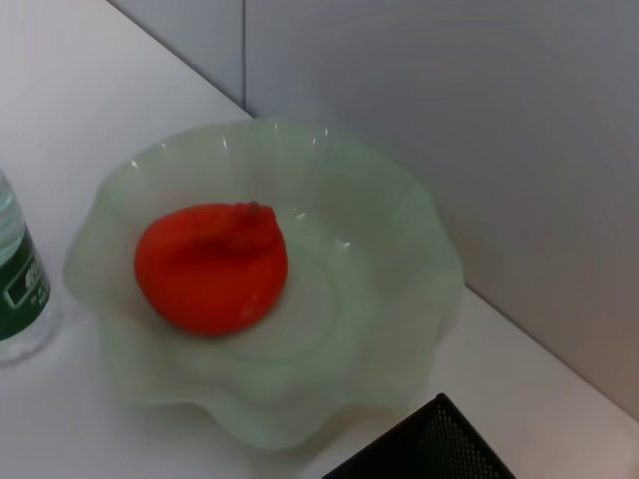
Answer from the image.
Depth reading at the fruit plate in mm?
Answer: 373 mm
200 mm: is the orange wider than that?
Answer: no
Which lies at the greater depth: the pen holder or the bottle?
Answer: the bottle
